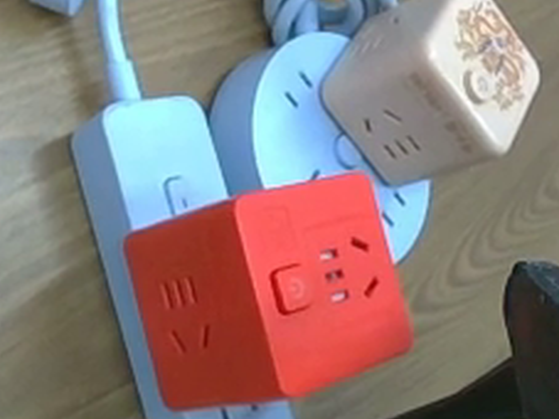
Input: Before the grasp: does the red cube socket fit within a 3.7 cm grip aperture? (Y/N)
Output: N
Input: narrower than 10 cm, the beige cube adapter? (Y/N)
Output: Y
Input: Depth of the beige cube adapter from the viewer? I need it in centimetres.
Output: 34.9 cm
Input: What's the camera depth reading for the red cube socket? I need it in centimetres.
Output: 26.8 cm
